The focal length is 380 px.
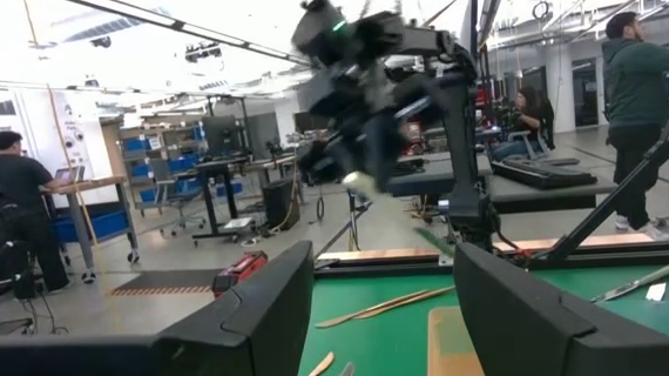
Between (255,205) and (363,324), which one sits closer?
(363,324)

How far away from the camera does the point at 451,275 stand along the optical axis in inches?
29.84

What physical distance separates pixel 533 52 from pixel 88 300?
5088mm

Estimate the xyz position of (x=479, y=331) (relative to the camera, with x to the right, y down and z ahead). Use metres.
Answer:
(0.034, 0.034, 0.088)

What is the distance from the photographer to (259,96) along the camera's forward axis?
5.217m

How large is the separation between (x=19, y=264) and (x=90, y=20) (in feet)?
8.614

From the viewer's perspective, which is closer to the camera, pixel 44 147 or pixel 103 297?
pixel 103 297

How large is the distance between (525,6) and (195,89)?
165.37 inches

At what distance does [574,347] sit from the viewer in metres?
0.056

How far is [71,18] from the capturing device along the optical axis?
414.3 cm

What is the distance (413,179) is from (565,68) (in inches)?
158.93

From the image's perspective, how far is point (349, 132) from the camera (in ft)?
1.399

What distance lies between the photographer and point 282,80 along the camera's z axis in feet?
17.322

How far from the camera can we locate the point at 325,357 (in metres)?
0.554

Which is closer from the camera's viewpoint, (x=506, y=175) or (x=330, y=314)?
(x=330, y=314)

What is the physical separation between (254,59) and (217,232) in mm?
2377

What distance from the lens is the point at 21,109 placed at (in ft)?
13.003

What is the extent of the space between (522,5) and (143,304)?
487.4cm

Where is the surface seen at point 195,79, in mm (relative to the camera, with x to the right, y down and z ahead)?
(-1854, -1449, 5145)

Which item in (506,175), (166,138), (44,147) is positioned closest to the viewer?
(506,175)

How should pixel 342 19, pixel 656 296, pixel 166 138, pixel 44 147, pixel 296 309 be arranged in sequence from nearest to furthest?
pixel 296 309 → pixel 342 19 → pixel 656 296 → pixel 44 147 → pixel 166 138

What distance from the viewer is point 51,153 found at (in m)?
4.075

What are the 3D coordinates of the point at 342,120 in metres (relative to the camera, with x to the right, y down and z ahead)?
(0.009, -0.076, 0.429)
